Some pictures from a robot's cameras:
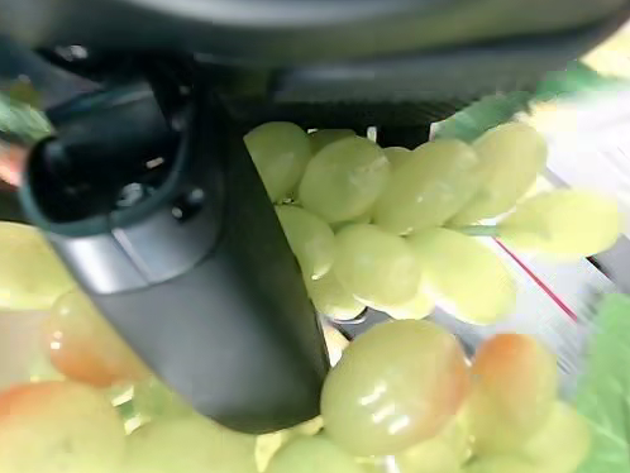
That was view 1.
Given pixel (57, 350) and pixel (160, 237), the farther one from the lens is pixel (57, 350).
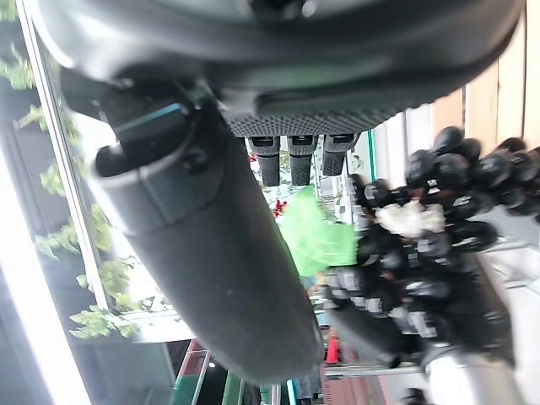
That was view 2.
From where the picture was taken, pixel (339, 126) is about 8 centimeters away.
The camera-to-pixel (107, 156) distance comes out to 6 centimeters.
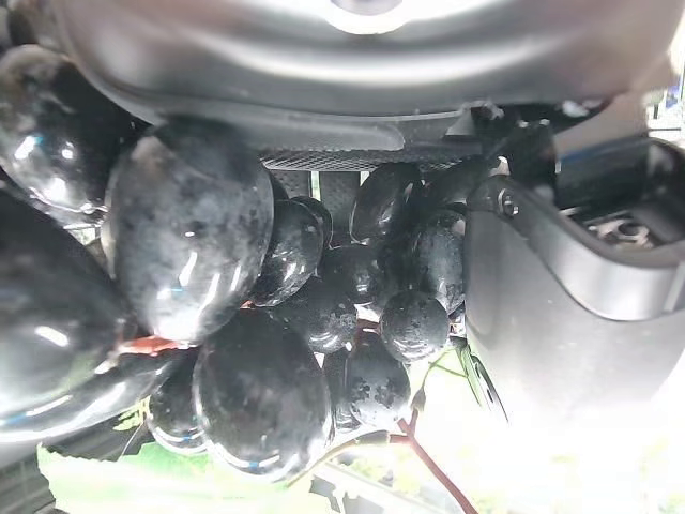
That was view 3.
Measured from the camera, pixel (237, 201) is 7 centimeters away.
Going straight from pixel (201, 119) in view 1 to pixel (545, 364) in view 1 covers 11 centimeters.
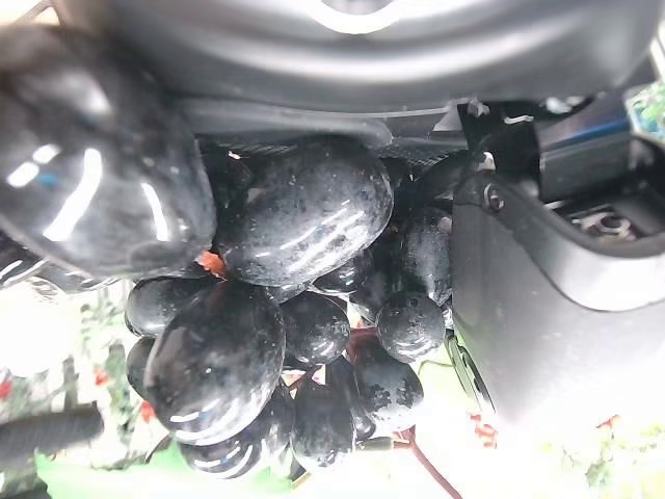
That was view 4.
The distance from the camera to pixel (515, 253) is 7 centimeters.
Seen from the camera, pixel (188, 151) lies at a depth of 6 centimeters.
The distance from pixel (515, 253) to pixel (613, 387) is 4 centimeters.
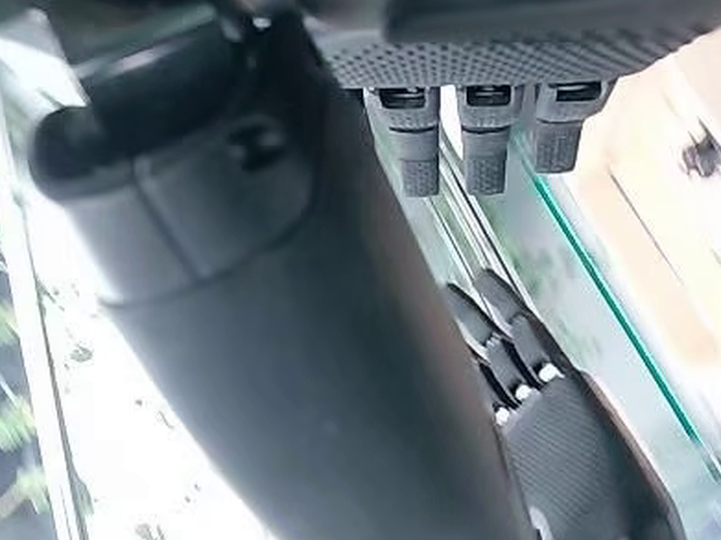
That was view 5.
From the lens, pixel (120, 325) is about 7 centimeters away.
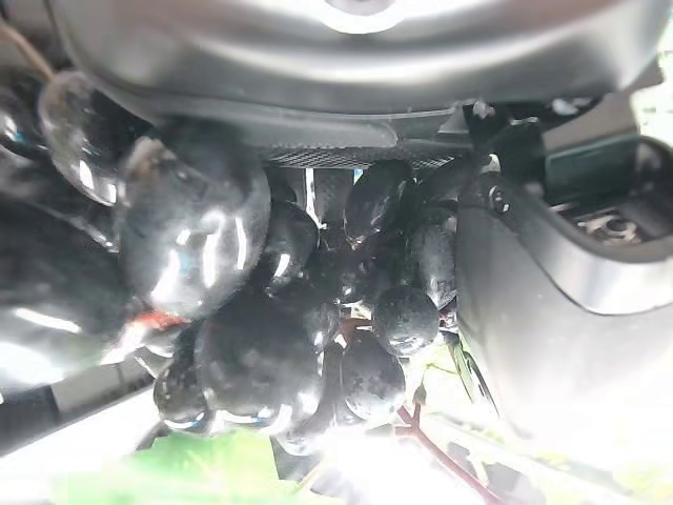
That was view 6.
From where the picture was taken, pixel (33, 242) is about 6 centimeters away.
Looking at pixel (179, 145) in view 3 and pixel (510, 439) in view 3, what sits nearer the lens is pixel (179, 145) in view 3.
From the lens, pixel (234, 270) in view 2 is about 7 centimeters away.
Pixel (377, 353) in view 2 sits 23 centimeters from the camera.
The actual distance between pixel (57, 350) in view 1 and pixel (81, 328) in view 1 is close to 1 centimeter.
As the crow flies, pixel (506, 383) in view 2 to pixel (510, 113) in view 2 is 50 centimeters.
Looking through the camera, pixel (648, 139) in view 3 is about 6 centimeters away.
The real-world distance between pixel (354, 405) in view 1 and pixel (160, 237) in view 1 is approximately 5 centimeters.
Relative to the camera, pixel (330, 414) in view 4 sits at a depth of 10 centimeters.
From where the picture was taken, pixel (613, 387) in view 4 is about 7 centimeters away.
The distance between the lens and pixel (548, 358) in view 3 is 7 centimeters.
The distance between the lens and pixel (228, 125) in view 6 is 6 centimeters.
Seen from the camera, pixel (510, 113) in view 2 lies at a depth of 47 centimeters.
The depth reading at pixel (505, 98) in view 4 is 6 centimeters.
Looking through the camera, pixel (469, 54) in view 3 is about 5 centimeters away.
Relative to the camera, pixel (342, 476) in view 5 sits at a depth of 8 centimeters.
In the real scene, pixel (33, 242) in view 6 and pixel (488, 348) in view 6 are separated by 10 centimeters, point to point.
